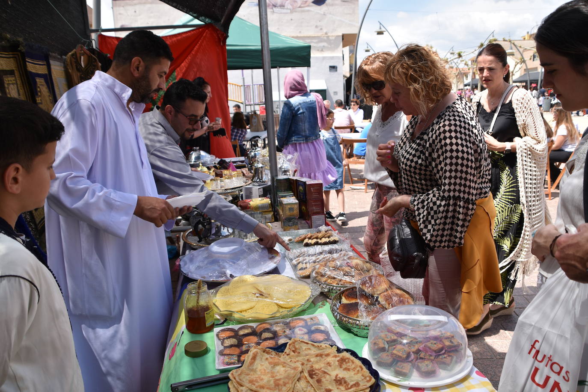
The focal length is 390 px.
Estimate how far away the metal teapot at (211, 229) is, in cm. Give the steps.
Endpoints: (193, 211), (231, 233)
Physical size ≈ 29.8 cm
Size in pixels = √((231 − 193)² + (233 − 211)²) = 44 px
Distance = focal length × physical size / size in pixels = 390 × 29.8 / 44 = 264.1 cm
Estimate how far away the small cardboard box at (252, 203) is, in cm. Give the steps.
Endpoints: (237, 206), (270, 201)
Physical size ≈ 25.9 cm
Size in pixels = √((270 − 237)² + (206 − 201)²) = 33 px
Distance = focal length × physical size / size in pixels = 390 × 25.9 / 33 = 306.1 cm
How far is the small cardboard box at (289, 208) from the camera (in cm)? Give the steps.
Endpoints: (289, 197), (289, 217)
Physical size ≈ 14.7 cm
Size in pixels = 217 − 197 = 20 px
Distance = focal length × physical size / size in pixels = 390 × 14.7 / 20 = 286.6 cm
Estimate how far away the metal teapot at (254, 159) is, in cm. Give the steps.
Endpoints: (255, 146), (249, 171)
Physical size ≈ 27.5 cm
Size in pixels = √((255 − 249)² + (171 − 146)²) = 26 px
Distance = focal length × physical size / size in pixels = 390 × 27.5 / 26 = 412.5 cm
